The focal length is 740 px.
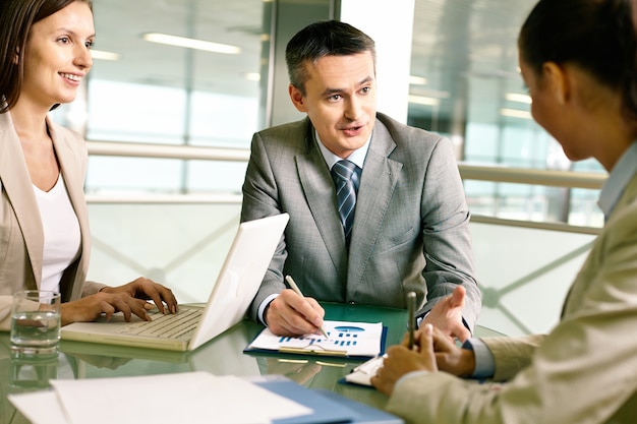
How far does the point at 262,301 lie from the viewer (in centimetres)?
177

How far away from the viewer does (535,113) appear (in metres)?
1.15

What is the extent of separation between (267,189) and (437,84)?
17684 mm

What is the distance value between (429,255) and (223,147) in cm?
217

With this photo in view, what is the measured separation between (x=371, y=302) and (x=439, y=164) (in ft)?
1.50

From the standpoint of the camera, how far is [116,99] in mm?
7262

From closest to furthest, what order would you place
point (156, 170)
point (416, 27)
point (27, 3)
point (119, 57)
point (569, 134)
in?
point (569, 134)
point (27, 3)
point (156, 170)
point (119, 57)
point (416, 27)

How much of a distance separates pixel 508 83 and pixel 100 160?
14.2 metres

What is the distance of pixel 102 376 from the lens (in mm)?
1277

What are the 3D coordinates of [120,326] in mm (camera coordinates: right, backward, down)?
(-431, -1604, 251)

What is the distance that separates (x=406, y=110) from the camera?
4051 mm

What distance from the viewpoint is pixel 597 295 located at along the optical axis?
93 centimetres

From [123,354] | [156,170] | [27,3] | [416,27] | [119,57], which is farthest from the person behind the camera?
[416,27]

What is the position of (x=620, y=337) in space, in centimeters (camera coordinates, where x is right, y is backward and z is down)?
(37, -89, 15)

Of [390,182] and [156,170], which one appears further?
[156,170]

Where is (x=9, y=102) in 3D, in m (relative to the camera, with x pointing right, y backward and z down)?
(-0.88, -2.11, -0.31)

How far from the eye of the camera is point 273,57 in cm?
472

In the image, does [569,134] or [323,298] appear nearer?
[569,134]

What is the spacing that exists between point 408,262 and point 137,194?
2293 millimetres

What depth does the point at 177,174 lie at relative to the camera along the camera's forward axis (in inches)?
240

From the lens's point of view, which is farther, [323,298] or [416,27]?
[416,27]

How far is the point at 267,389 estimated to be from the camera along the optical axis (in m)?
1.05

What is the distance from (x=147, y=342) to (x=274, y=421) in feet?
2.09
